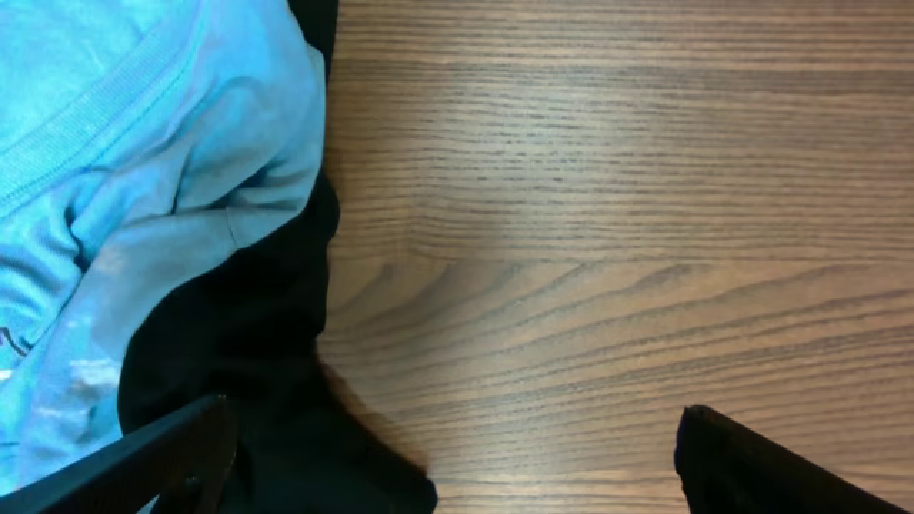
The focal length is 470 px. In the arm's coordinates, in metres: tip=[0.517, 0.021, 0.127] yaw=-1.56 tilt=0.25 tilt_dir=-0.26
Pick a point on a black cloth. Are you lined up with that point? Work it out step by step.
Black cloth: at (223, 340)
Going straight down, the gripper lands at: (438, 270)
Error right in the image ≈ -0.092 m
Error up in the image ≈ -0.024 m
Image right, in the arm's axes = (cos(yaw), sin(yaw)) = (cos(-1.56), sin(-1.56)) = (0.011, -1.000)
Image up, in the arm's axes = (-sin(yaw), cos(yaw)) = (1.000, 0.011)
Move = error right × image right + error up × image up = -0.092 × (0.011, -1.000) + (-0.024) × (1.000, 0.011) = (-0.025, 0.092) m
Target = tip + move = (0.517, 0.021) + (-0.025, 0.092) = (0.492, 0.113) m
Distance to move = √((-0.025)² + 0.092²) = 0.095 m
Lined up (within 0.02 m)? 0.095 ≥ 0.02, so no
